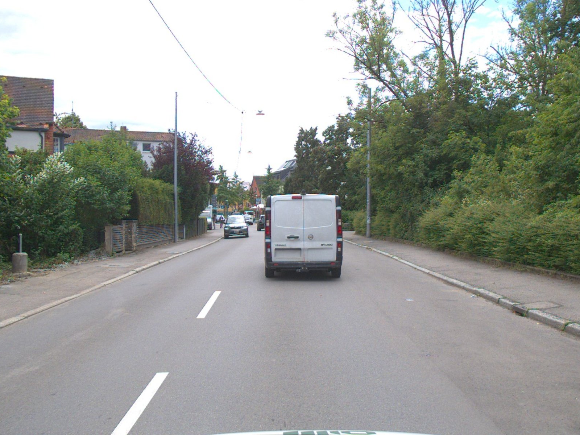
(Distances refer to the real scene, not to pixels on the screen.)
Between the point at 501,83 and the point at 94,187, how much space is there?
18776mm

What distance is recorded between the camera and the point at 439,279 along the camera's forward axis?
14.5 m

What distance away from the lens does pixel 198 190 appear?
38910mm

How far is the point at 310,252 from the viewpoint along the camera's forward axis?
13.2 m

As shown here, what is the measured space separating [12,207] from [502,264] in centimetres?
1502

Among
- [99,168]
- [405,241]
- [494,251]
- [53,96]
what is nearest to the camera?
[494,251]

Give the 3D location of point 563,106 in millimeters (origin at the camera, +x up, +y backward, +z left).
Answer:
(2808, -15331, -7223)

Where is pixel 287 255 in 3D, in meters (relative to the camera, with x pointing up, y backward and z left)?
(-0.81, -13.26, 0.05)

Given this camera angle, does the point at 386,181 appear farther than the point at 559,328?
Yes

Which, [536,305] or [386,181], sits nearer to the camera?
[536,305]

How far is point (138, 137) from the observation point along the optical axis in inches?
2412

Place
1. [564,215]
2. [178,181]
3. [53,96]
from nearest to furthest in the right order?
[564,215], [178,181], [53,96]

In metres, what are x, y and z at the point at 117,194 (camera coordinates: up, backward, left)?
(0.81, -22.05, 6.47)

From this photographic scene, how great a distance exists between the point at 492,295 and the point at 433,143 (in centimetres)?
1568

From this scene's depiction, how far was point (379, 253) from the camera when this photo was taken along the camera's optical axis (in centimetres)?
2278

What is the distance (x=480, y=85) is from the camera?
27.9 meters

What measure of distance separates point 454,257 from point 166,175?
23194 millimetres

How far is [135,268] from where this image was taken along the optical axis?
17.7 meters

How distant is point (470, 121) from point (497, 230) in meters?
10.5

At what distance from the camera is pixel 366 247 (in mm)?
27025

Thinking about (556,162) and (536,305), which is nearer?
(536,305)

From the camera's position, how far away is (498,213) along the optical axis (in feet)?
56.6

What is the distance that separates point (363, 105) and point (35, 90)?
2236 centimetres
